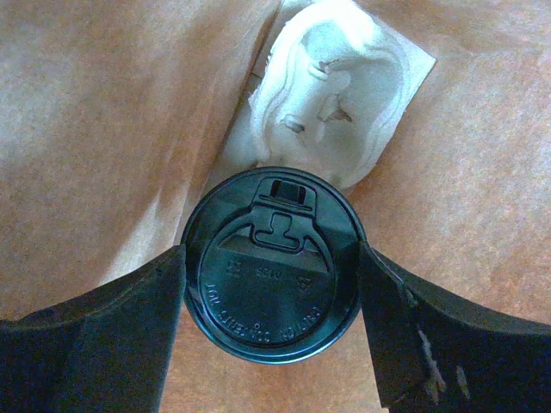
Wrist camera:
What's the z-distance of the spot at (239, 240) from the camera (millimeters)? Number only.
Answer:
139
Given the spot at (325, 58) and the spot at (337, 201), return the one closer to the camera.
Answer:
spot at (337, 201)
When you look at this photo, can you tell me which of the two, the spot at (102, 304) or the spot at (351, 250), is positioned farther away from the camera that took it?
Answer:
spot at (351, 250)
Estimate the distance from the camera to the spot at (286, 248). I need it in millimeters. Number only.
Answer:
139
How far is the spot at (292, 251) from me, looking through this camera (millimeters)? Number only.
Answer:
139
